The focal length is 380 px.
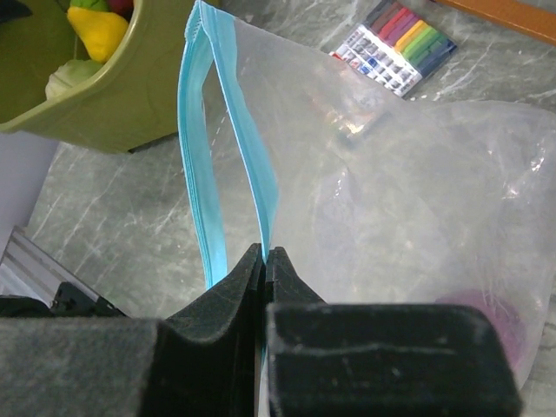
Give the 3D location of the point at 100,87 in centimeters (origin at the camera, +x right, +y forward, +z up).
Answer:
(-16.9, 35.7, 11.5)

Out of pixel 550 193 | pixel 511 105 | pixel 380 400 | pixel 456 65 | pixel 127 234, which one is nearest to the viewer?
pixel 380 400

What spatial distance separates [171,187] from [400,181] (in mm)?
306

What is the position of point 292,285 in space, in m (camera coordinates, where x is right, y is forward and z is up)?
(0.004, 0.101, -0.021)

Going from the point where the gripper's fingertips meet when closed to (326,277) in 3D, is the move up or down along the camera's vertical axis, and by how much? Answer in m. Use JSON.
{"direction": "down", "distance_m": 0.049}

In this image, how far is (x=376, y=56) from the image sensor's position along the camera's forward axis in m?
0.386

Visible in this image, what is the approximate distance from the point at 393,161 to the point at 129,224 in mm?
376

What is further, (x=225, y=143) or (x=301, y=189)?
(x=225, y=143)

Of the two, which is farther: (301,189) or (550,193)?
(301,189)

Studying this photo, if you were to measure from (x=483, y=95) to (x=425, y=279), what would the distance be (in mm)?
176

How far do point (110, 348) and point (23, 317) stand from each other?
492mm

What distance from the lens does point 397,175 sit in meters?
0.346

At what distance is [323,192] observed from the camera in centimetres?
37.6

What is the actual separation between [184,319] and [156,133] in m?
0.436

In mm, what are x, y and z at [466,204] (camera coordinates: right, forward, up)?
(160, 317, 3)

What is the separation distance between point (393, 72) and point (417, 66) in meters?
0.023

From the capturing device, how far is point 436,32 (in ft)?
1.179

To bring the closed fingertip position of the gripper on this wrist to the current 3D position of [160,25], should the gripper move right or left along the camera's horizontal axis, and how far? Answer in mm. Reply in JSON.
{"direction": "left", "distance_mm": 110}

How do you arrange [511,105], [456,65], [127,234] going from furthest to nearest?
[127,234] → [456,65] → [511,105]

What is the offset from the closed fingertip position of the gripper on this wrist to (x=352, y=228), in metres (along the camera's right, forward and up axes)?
(0.075, 0.210, -0.001)

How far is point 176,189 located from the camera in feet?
1.656

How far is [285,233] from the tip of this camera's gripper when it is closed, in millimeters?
240

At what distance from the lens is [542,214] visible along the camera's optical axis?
29.7cm

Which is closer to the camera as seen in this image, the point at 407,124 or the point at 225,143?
the point at 407,124

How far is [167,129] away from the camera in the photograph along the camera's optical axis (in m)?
0.472

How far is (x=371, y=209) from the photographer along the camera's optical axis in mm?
353

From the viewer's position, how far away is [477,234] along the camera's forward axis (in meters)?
0.310
